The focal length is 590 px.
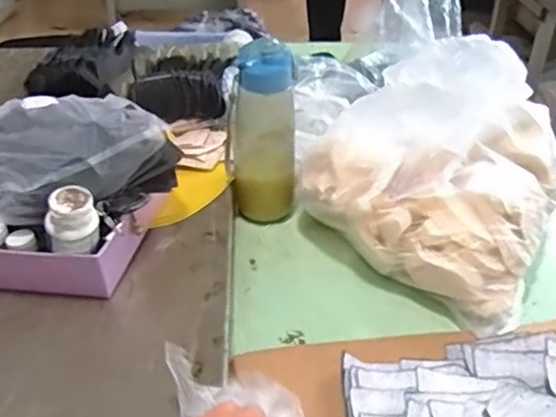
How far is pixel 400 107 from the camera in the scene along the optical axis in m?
0.723

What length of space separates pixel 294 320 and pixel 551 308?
0.301 meters

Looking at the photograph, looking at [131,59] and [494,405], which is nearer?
[494,405]

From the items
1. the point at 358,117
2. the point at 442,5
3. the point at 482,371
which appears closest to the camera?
the point at 482,371

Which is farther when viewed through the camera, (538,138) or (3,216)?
(538,138)

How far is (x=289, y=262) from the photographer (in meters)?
0.756

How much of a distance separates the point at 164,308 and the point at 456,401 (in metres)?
0.293

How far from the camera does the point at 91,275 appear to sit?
24.33 inches

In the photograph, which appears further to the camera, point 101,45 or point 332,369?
point 101,45

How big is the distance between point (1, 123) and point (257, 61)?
292mm

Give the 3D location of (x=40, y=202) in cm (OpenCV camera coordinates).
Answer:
(-24.3, -0.7, 61.5)

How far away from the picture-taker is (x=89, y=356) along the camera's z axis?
1.896ft

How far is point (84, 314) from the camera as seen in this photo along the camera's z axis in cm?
61.8

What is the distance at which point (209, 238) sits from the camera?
707 millimetres

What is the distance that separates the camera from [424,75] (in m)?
0.707

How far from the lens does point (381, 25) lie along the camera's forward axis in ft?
3.431

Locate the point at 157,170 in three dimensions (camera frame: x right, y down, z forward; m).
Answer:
(-0.136, -0.044, 0.671)

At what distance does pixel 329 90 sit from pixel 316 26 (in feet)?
4.889

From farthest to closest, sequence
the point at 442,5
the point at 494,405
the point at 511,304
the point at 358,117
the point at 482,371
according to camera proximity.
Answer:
1. the point at 442,5
2. the point at 358,117
3. the point at 511,304
4. the point at 482,371
5. the point at 494,405

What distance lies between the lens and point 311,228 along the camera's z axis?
804mm

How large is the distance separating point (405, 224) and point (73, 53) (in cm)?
74.8

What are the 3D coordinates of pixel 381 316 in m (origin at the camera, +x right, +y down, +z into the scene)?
(0.116, 0.120, 0.679)

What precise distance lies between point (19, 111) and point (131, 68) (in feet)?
1.551
